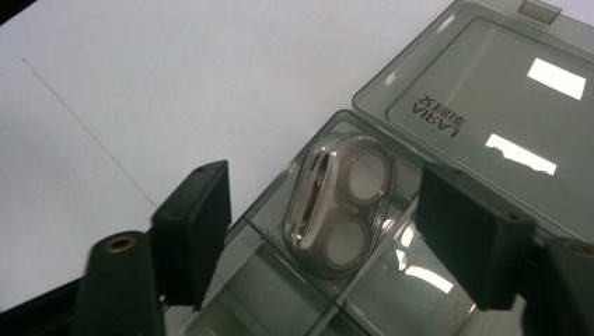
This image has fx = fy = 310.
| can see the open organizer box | true |
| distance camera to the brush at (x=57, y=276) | brush not visible |
